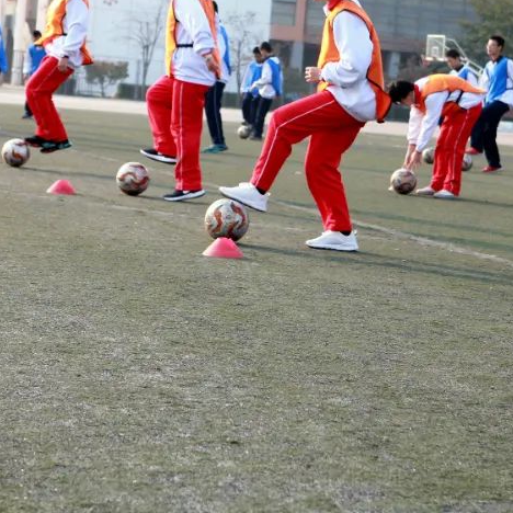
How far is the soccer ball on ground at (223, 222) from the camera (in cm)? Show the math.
Edges: (203, 220), (249, 220)
Physical size: about 26.7 cm
Size in the image = 249 - 203 = 46 px
Focal length: about 1410 px
Distance from the camera = focal length * physical size / size in the image = 1410 * 26.7 / 46 = 818.4 cm
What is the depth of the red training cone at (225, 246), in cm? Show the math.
Edges: (202, 252), (242, 254)
Physical size: about 22.4 cm
Size in the image = sqrt((242 - 202)^2 + (254 - 252)^2) = 40 px
Distance from the camera = focal length * physical size / size in the image = 1410 * 22.4 / 40 = 789.6 cm
